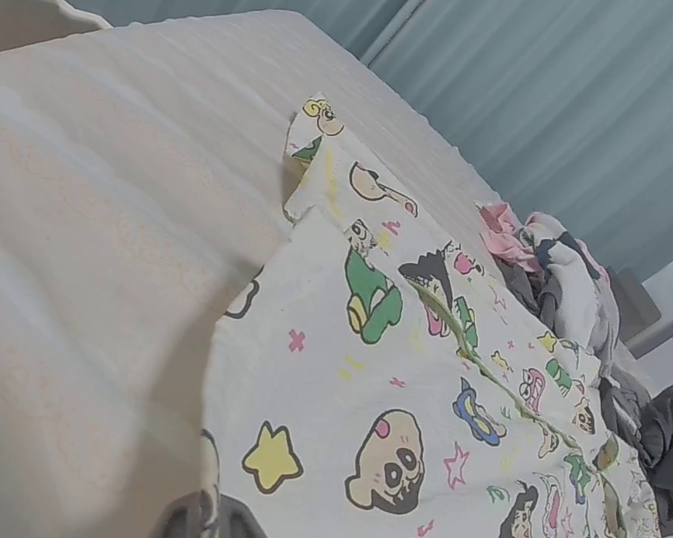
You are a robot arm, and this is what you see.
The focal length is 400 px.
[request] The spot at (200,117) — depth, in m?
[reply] 0.247
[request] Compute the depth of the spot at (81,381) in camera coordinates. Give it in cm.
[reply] 9.1
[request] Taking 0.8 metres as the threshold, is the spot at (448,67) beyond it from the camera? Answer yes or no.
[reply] yes
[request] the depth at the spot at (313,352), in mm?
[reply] 138
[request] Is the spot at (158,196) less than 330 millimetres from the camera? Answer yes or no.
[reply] yes
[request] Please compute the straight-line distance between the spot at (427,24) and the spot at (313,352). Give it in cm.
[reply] 144.6
